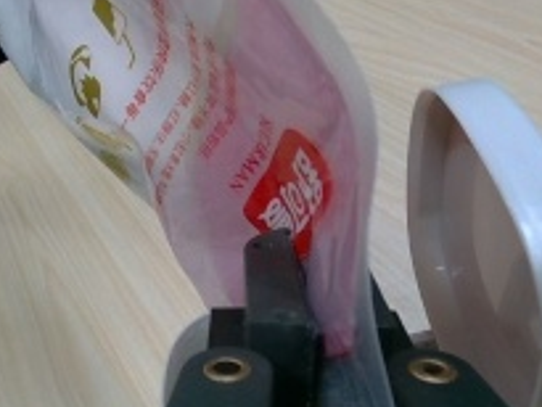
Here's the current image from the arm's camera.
Less than 30 centimeters from the camera: is that where the spot at pixel (432, 170) is? Yes or no?
Yes.
Is distance camera to the spot at pixel (17, 159) smaller than 70 centimeters? Yes or no?
Yes.
whether the spot at pixel (218, 72) is farther from the viewer than the spot at pixel (167, 125)
Yes or no?
No.
